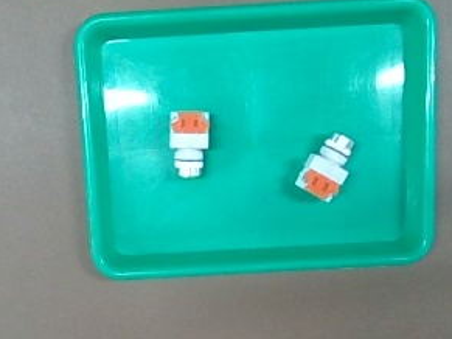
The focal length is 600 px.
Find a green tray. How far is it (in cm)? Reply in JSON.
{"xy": [286, 75], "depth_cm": 58.8}
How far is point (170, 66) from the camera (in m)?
0.587
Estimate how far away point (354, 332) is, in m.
0.632
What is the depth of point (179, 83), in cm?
59.0
